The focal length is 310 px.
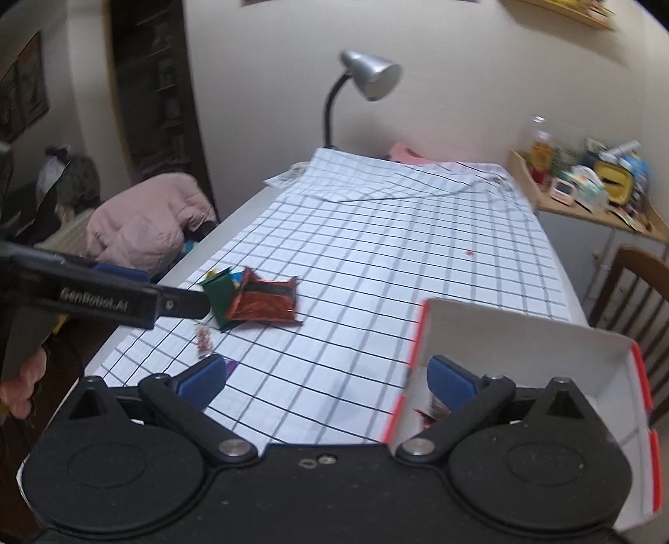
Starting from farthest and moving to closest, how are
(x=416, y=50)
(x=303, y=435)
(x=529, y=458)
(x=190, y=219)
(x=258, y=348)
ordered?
(x=190, y=219), (x=416, y=50), (x=258, y=348), (x=303, y=435), (x=529, y=458)

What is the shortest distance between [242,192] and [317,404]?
3.973 ft

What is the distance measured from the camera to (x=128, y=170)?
1.825 metres

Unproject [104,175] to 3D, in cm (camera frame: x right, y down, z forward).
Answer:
(-155.0, -76.2, 164.1)

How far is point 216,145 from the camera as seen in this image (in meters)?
1.231

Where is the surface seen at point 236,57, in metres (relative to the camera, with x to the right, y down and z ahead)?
(-0.368, -0.908, 0.952)

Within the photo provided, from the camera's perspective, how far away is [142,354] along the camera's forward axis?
0.413 meters

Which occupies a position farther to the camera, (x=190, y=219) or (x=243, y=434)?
(x=190, y=219)

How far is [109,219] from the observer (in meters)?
0.950

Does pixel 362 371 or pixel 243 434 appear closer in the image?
pixel 243 434

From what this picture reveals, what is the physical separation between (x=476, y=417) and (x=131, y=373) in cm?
46.8

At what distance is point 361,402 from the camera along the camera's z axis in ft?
1.133

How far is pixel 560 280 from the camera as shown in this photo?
1.585 ft

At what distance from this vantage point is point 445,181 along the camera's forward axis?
0.830 m

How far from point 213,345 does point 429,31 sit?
3.634ft

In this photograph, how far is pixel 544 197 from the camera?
2.381ft

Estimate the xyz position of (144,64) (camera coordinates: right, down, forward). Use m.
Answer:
(-1.984, -2.374, 2.250)

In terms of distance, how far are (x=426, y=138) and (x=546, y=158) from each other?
0.438 metres

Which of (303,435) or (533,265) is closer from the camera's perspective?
(303,435)

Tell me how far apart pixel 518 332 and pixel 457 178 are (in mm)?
671

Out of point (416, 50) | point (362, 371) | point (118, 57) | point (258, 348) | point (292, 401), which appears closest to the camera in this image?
point (292, 401)

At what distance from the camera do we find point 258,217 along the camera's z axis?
2.458ft

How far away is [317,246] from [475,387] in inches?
21.59
